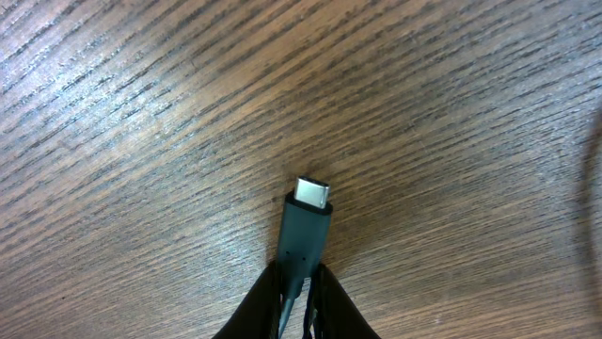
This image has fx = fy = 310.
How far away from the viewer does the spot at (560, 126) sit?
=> Roughly 2.7 inches.
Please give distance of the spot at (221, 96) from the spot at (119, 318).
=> Looks like 3.7 inches.
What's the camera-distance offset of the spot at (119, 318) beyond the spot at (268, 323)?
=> The spot at (119, 318) is farther by 1.7 inches.
